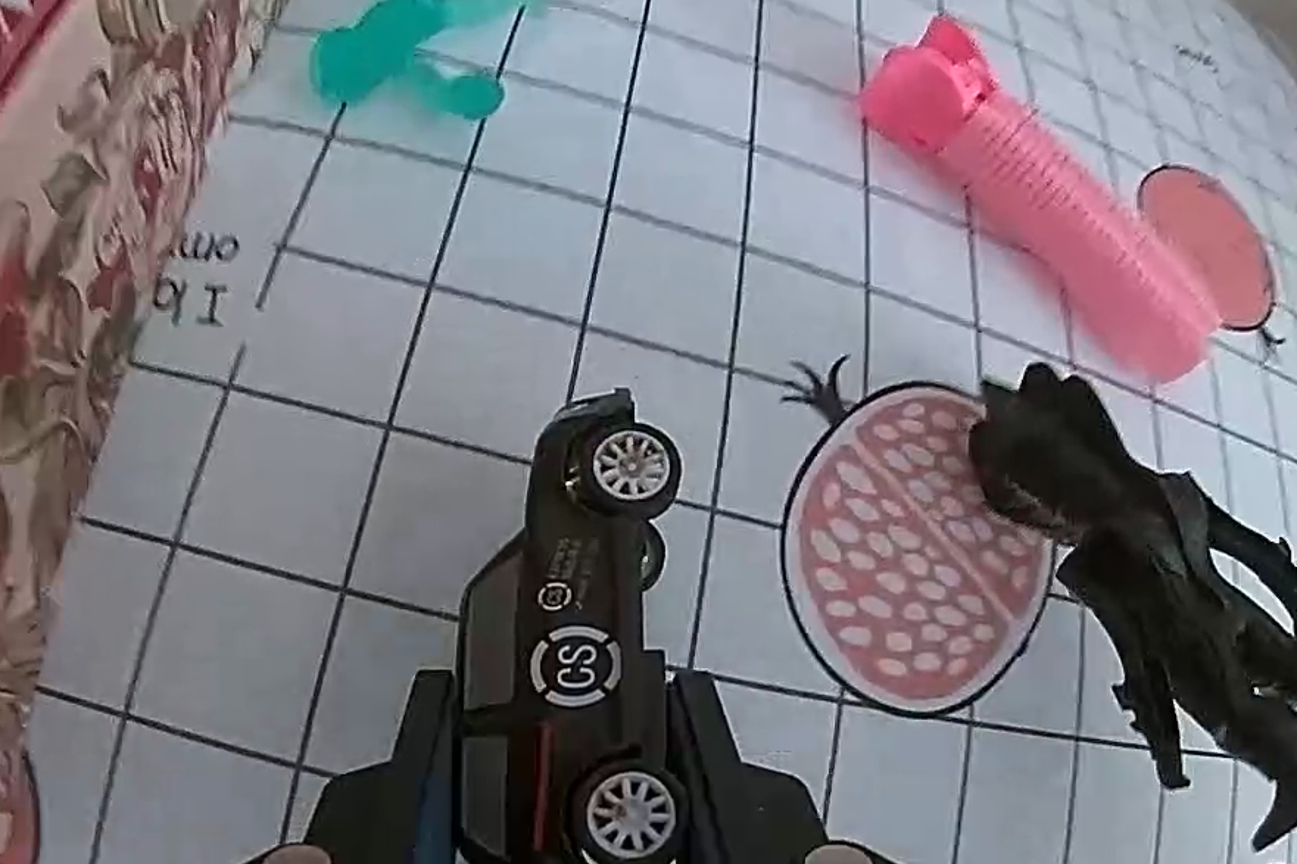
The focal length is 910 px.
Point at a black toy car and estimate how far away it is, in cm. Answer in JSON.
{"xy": [570, 801], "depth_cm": 9.4}
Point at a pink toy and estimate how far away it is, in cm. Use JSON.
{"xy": [938, 103], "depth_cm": 18.2}
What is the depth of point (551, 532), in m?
0.111
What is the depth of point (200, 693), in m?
0.131
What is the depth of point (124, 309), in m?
0.136
